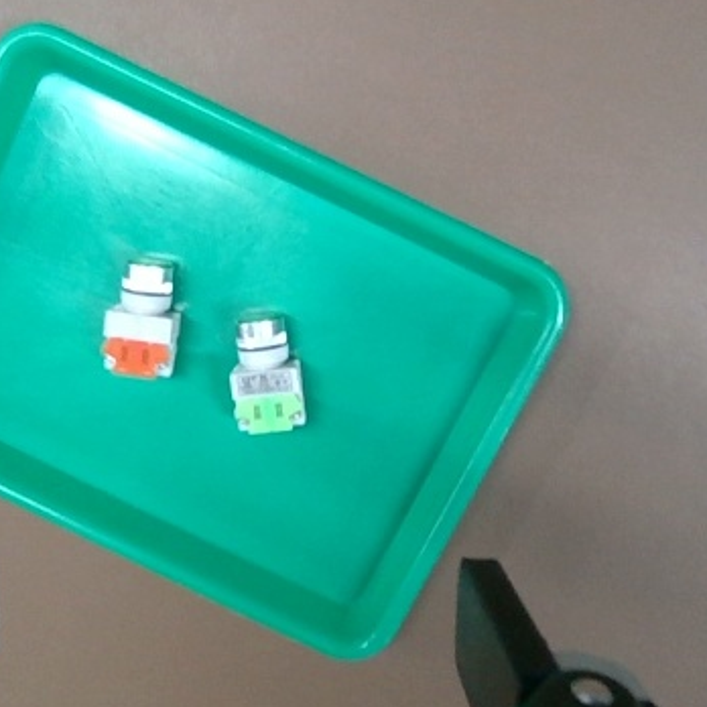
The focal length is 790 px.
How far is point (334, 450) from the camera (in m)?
0.459
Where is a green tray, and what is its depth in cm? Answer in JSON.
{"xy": [393, 421], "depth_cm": 45.4}
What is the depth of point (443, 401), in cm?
45.0
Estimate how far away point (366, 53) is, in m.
0.426
